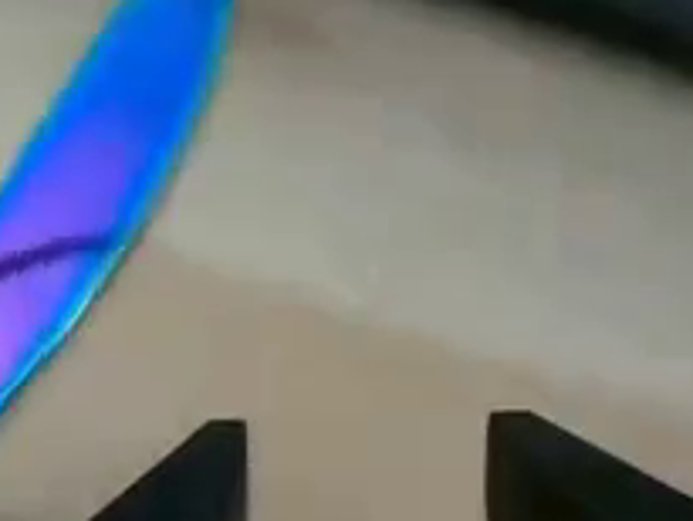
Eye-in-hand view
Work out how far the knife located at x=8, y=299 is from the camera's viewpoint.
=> 155mm
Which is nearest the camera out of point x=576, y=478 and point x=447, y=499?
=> point x=576, y=478
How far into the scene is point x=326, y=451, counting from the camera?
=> 159mm
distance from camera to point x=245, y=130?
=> 168mm
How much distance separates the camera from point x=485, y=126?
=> 175mm
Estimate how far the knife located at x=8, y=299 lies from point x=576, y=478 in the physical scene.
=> 96mm
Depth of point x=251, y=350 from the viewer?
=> 161mm
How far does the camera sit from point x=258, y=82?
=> 170mm
